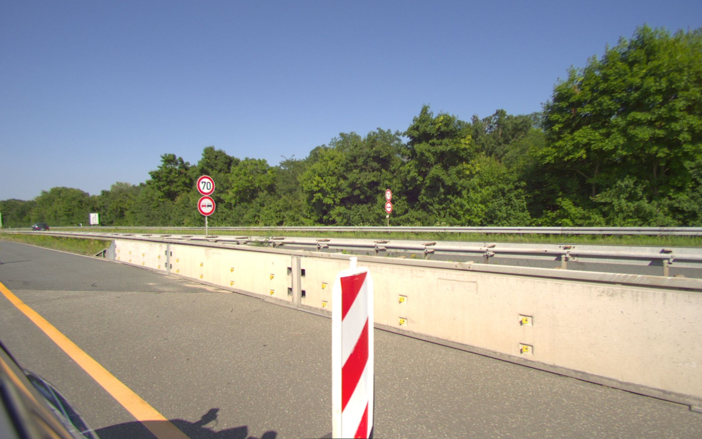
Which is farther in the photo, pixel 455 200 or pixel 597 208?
pixel 455 200

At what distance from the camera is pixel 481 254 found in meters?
7.57

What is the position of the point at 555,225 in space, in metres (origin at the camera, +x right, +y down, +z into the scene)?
(11.61, 0.41, 20.13)

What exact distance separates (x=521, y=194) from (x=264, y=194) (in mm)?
24767

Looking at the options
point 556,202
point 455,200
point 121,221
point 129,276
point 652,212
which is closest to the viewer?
point 129,276

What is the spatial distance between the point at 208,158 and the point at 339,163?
809 inches

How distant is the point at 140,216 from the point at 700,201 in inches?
2419

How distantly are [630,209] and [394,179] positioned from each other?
45.5ft

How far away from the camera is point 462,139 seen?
75.4ft

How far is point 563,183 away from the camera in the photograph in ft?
67.6

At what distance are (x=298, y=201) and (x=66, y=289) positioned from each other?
3326 cm

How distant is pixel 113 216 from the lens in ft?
227

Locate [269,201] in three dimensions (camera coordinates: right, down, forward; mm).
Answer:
(-8034, -1683, 38326)

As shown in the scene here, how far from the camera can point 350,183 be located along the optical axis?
2881cm

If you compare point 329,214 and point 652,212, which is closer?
point 652,212

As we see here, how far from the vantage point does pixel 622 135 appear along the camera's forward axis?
16323mm

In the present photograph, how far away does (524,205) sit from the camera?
21.3 m

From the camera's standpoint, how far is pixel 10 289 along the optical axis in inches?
326

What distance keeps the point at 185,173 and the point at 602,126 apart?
51551 millimetres

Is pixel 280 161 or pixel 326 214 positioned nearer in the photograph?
pixel 326 214

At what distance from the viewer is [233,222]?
40359 mm

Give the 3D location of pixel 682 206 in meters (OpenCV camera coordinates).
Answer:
(15.26, -0.49, 16.53)

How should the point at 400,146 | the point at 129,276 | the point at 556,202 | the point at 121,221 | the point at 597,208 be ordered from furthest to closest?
the point at 121,221 → the point at 400,146 → the point at 556,202 → the point at 597,208 → the point at 129,276
